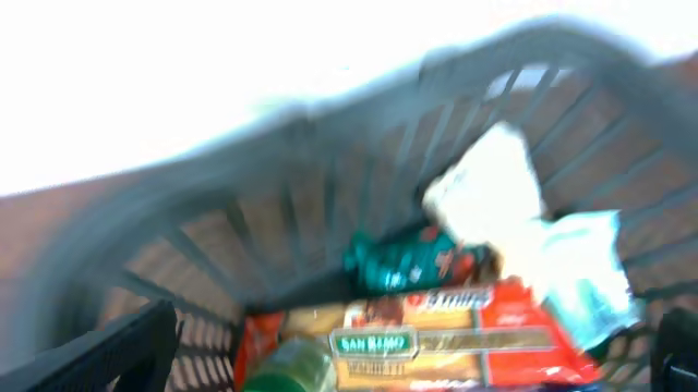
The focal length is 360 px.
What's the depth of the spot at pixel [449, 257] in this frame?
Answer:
It's 359 millimetres away.
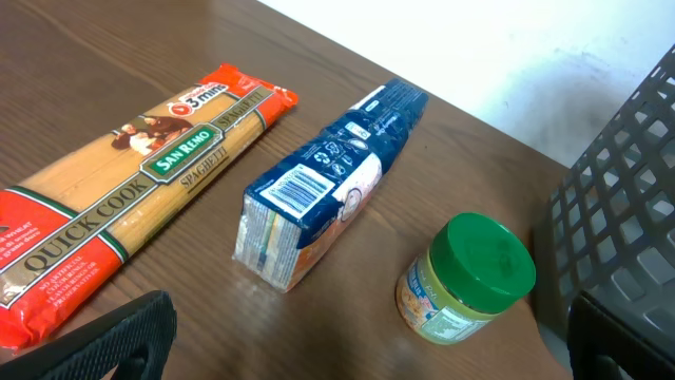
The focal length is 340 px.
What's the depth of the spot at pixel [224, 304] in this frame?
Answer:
It's 231 millimetres away.
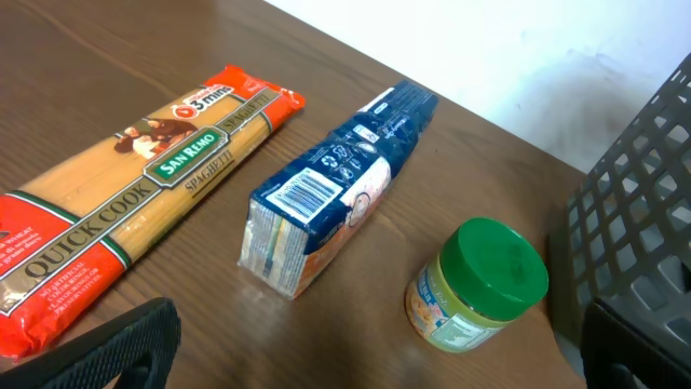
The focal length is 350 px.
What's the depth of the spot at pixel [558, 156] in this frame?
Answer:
It's 564 millimetres away.
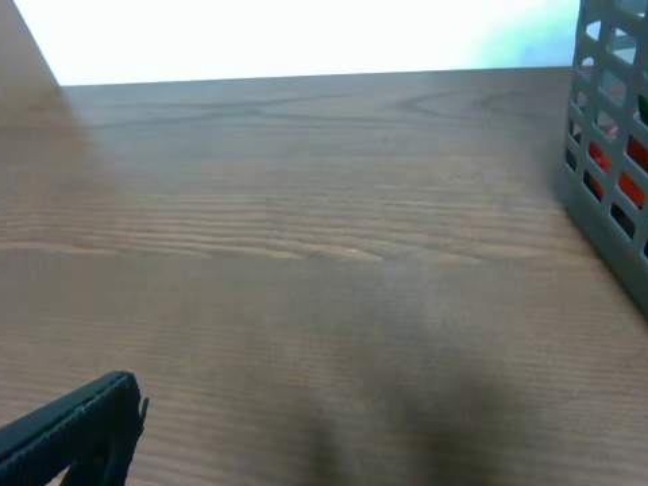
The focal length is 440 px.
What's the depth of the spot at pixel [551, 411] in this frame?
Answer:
It's 225 millimetres away.
